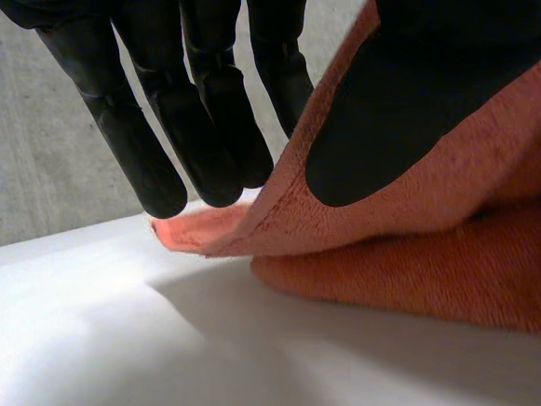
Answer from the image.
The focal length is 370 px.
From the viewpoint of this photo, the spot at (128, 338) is 18 centimetres away.
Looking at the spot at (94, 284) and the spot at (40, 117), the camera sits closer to the spot at (94, 284).
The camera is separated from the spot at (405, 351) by 15 centimetres.
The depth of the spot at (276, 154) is 79 centimetres.
